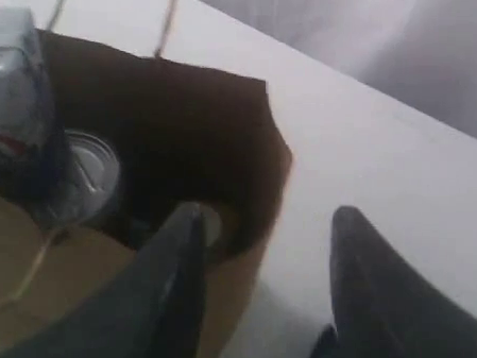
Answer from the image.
[INFO] left or right from the fingertips to the brown paper bag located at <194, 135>: left
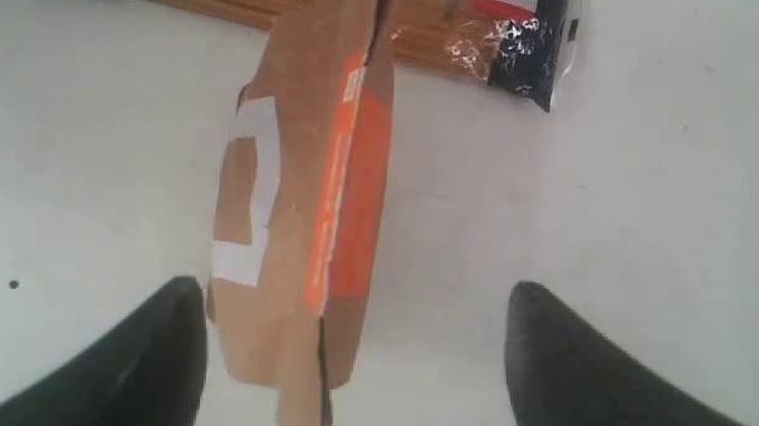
[INFO] left or right from the fingertips to the brown pouch located at <304, 162>: left
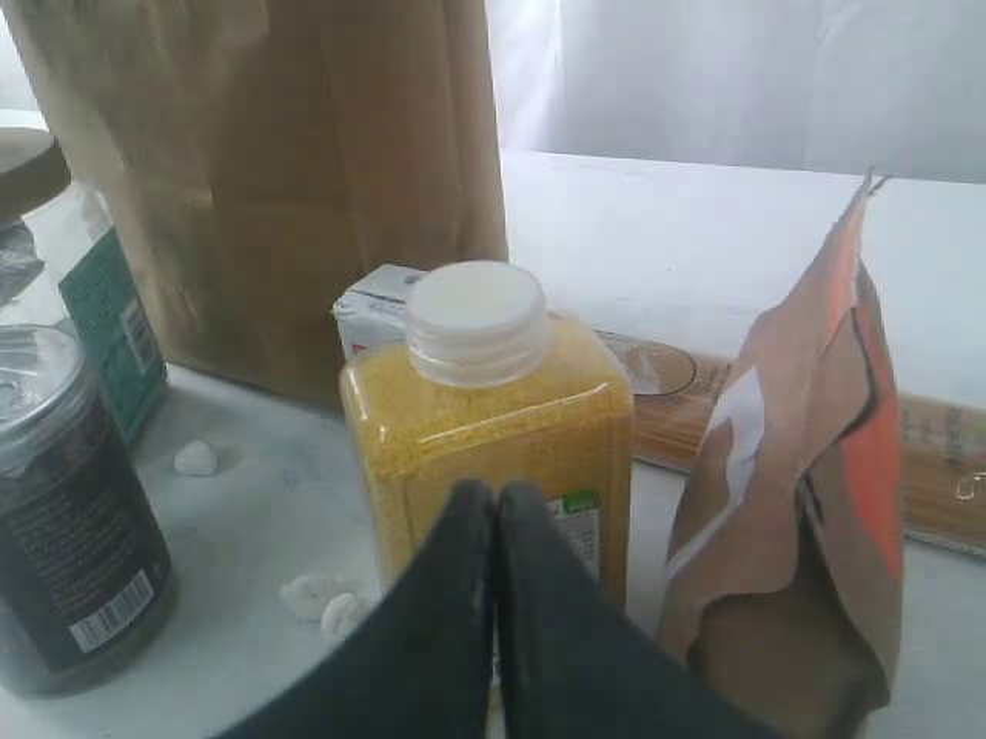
[INFO] left or right from the fingertips to the can: left
